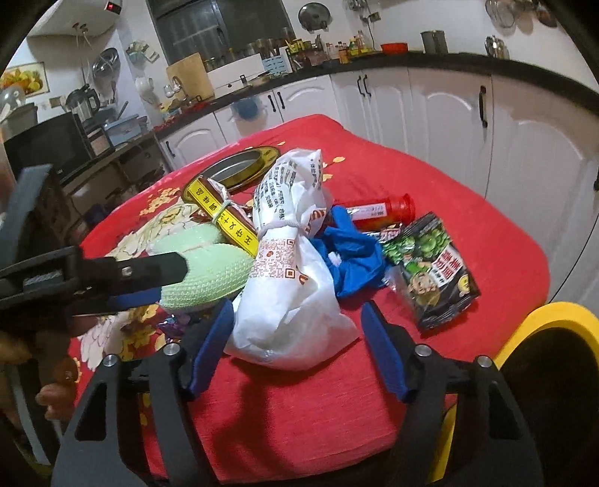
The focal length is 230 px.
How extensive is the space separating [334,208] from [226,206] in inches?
4.23

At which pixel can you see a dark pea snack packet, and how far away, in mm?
(434,273), 128 mm

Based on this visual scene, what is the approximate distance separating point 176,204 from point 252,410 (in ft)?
1.18

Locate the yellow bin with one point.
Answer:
(562, 311)

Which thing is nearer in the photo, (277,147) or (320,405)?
(320,405)

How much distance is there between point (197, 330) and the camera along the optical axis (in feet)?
0.27

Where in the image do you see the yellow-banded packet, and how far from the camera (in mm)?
(224, 217), 212 mm

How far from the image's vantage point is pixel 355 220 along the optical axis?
7.37 inches

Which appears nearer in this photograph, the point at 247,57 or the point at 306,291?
the point at 306,291

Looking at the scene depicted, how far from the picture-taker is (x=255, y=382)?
0.12 meters

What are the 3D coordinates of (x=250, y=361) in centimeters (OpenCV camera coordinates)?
(-2.5, 6.1, 10.8)

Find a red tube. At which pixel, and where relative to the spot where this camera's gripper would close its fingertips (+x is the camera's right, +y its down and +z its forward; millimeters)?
[381, 209], offset (69, -67, 53)

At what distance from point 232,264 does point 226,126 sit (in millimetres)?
1478

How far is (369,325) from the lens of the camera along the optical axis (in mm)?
103

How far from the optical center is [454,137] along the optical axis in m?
0.58

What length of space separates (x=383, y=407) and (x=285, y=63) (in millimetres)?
2216

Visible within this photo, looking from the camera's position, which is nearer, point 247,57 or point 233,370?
point 233,370

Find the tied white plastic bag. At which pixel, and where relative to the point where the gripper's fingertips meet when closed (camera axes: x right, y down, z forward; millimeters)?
[288,277], offset (-6, -21, -18)

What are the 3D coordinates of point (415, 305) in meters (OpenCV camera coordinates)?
(0.071, 0.036, 0.122)

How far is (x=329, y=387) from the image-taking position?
0.373ft

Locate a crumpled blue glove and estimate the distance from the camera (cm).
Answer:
(352, 255), 15.4 cm

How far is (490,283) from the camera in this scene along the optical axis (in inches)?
4.79

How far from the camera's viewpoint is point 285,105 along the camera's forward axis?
1.33m
